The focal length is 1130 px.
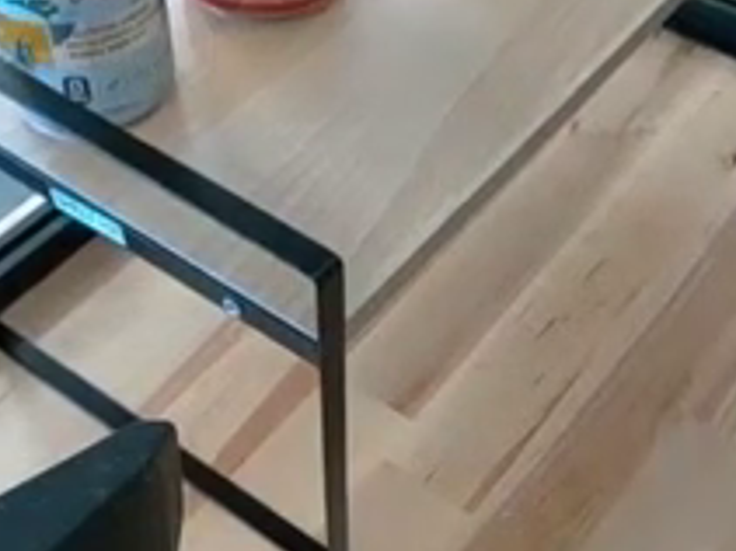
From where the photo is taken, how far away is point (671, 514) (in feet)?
1.508

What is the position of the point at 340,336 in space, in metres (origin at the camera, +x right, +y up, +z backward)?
(-0.007, -0.018, -0.328)

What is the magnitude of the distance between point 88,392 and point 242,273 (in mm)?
182

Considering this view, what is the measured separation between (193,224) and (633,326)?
0.248 m

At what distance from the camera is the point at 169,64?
395 millimetres

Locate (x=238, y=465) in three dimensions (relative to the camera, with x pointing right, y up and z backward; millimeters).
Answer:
(-53, -79, -476)

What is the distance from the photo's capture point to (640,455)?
479mm

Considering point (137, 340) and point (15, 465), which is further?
point (137, 340)

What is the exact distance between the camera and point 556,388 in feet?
1.647

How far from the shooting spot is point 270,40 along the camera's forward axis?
424 millimetres

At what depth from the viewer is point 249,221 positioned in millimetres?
318

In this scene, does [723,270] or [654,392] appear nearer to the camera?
[654,392]

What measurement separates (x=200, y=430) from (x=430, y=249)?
171mm

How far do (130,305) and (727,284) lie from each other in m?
0.286

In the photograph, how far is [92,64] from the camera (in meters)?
0.364

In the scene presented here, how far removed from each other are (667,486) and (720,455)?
0.029 metres

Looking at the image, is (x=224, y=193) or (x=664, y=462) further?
(x=664, y=462)

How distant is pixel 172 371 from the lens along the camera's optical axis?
50.8 cm

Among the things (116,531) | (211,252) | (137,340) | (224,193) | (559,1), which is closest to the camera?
(116,531)

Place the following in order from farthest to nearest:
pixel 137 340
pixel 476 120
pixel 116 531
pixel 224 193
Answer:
pixel 137 340, pixel 476 120, pixel 224 193, pixel 116 531

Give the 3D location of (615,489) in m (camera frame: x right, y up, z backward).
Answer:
(0.105, -0.090, -0.468)

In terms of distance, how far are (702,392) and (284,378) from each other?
7.40 inches

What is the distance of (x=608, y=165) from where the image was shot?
0.598m
